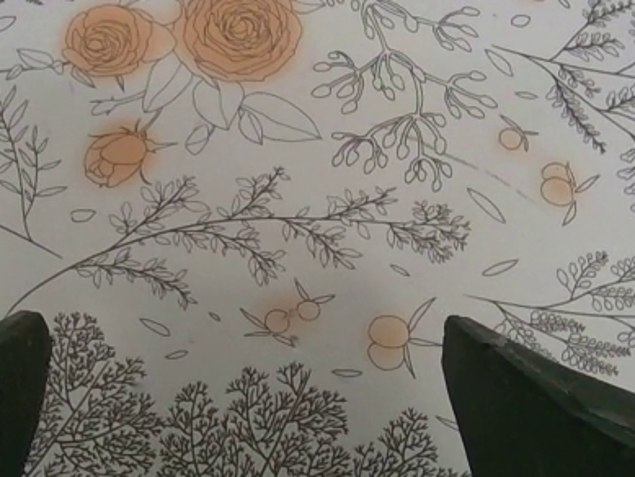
Measured from the camera, the floral cloth located at <211, 31> is 20 cm away.
In this image, the depth of point <191, 110> is roughly 19 cm.
The estimated distance from point <268, 288> to the floral cloth located at <211, 31> is 8 cm.
The camera is separated from point <619, 240> by 19 cm.
Going straight from point <333, 402> to point <92, 124> covers 11 cm.
Relative to the camera, point <480, 218> sits at a depth of 19 cm.
Along the camera's viewing axis, point <92, 124> is 19 cm out.
